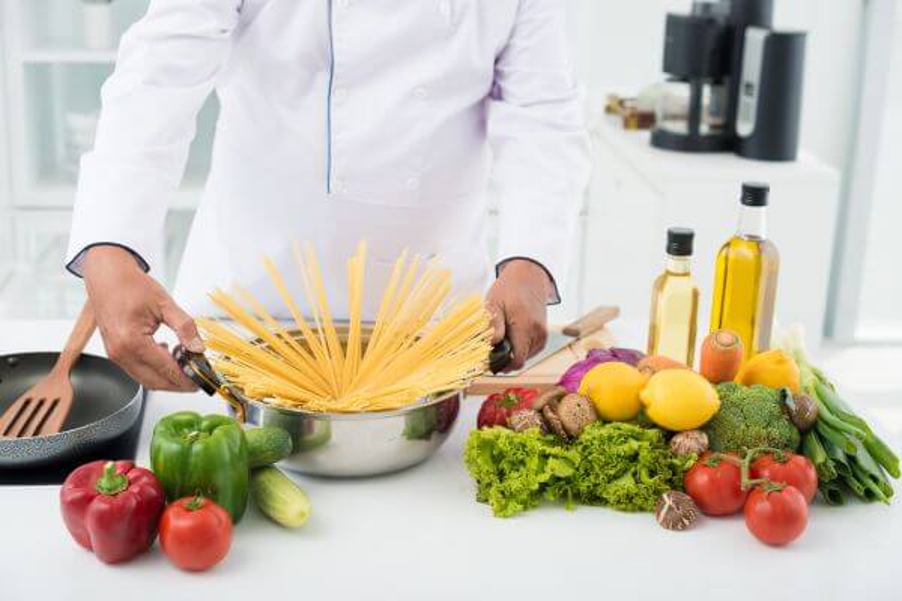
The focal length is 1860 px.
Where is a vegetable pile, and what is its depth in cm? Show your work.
Pixel: (681, 439)
Endpoints: (468, 439), (895, 454)
Size in the image = sqrt((895 - 468)^2 + (454 - 439)^2) = 427 px
Real size ≈ 43.3 cm
Depth = focal length * real size / size in the image = 1860 * 43.3 / 427 = 188.6 cm
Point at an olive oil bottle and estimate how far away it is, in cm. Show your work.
Pixel: (747, 275)
Endpoints: (744, 358), (753, 184)
Size in the image = sqrt((753 - 744)^2 + (358 - 184)^2) = 174 px
Real size ≈ 19.5 cm
Depth = focal length * real size / size in the image = 1860 * 19.5 / 174 = 208.4 cm
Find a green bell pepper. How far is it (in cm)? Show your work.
Pixel: (202, 459)
Endpoints: (157, 422), (247, 495)
Size in the image = sqrt((247 - 157)^2 + (495 - 422)^2) = 116 px
Real size ≈ 11.1 cm
Depth = focal length * real size / size in the image = 1860 * 11.1 / 116 = 178.0 cm
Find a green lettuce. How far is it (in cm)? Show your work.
Pixel: (575, 468)
Endpoints: (469, 468), (692, 462)
Size in the image = sqrt((692 - 469)^2 + (468 - 462)^2) = 223 px
Real size ≈ 22.3 cm
Depth = focal length * real size / size in the image = 1860 * 22.3 / 223 = 186.0 cm
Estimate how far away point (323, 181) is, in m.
2.406
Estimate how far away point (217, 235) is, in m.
2.531
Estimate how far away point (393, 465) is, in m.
1.918
